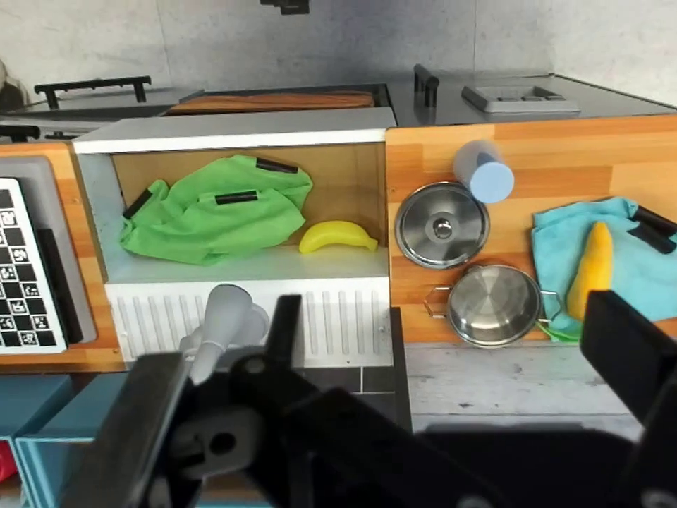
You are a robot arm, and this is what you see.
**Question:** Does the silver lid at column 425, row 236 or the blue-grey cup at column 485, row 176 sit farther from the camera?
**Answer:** silver lid

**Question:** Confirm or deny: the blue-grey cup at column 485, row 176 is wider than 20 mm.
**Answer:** yep

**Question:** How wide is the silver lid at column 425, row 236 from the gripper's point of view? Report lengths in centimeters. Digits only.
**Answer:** 9.9

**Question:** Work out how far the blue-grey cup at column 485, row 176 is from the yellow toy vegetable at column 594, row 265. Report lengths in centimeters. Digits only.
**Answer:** 15.6

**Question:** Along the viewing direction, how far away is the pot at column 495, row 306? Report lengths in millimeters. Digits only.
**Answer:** 563

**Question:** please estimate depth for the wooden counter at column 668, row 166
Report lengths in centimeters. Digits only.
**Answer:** 50.9

